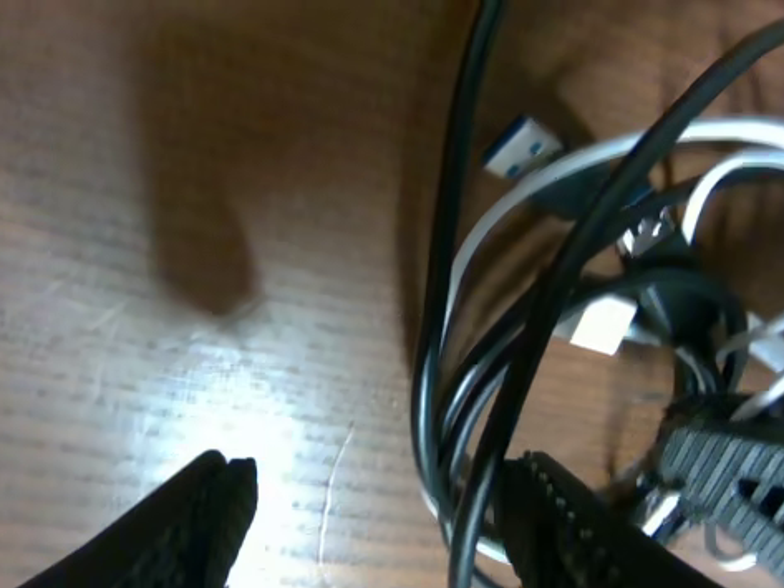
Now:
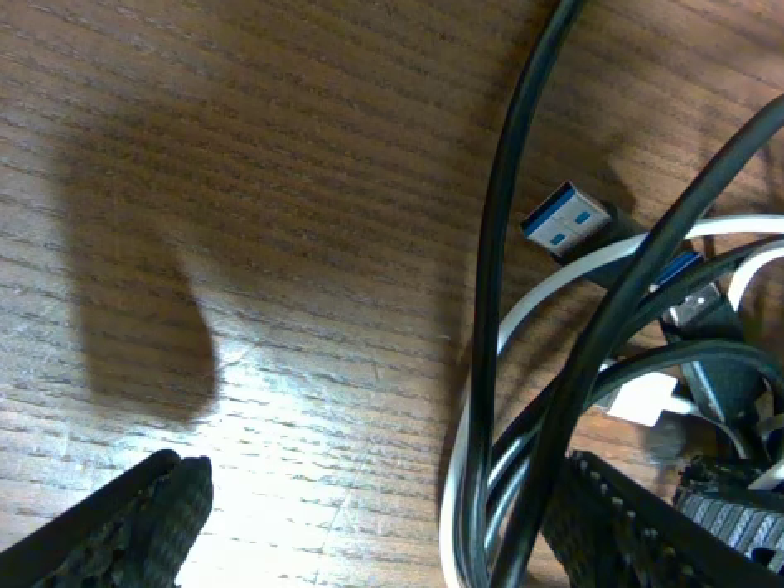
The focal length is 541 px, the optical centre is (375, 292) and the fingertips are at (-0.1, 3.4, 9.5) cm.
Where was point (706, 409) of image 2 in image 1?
[663, 336]
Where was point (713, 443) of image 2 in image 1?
[673, 371]
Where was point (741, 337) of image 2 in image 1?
[695, 263]
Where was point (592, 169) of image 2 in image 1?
[543, 94]
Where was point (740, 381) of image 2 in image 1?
[693, 308]
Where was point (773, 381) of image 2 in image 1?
[724, 308]
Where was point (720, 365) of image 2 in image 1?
[673, 292]
